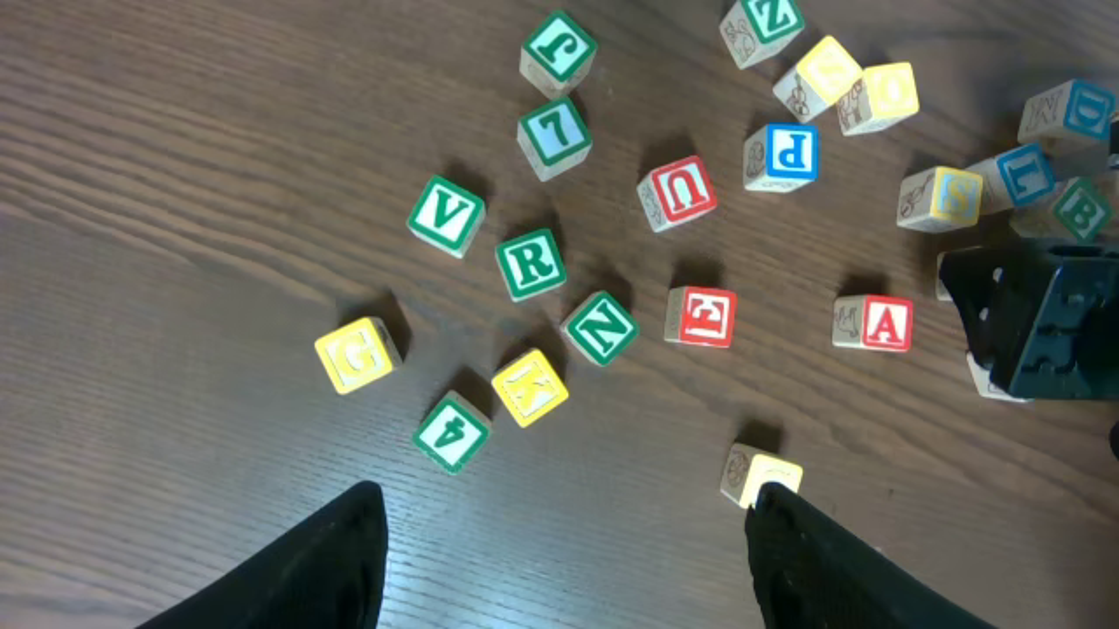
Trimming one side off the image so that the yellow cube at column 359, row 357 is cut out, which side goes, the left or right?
Left.
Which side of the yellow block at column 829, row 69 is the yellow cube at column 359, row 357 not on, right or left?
Right.
